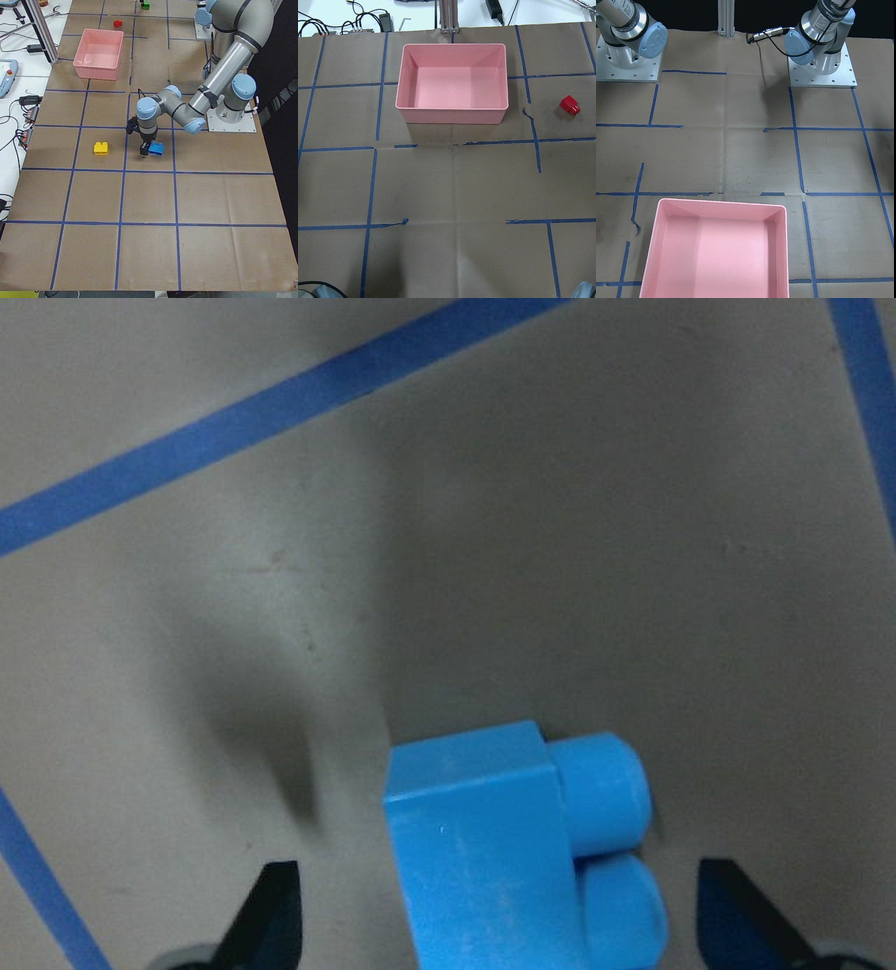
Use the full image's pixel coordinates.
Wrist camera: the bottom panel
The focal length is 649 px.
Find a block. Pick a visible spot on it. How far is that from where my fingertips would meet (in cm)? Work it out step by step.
Where the fingertips would meet: at (501, 869), depth ≈ 16.0 cm
Block: at (505, 843), depth ≈ 13.9 cm
Forward = object depth - fingertip depth = 13.9 - 16.0 = -2.1 cm
Right of the fingertips ≈ -0.1 cm
Down from the fingertips ≈ -1.3 cm
Distance = √(forward² + right² + down²) = √((-2.1)² + (-0.1)² + (-1.3)²) = 2.5 cm
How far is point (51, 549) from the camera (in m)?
0.15
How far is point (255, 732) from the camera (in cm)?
16.5
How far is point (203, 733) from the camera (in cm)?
16.4
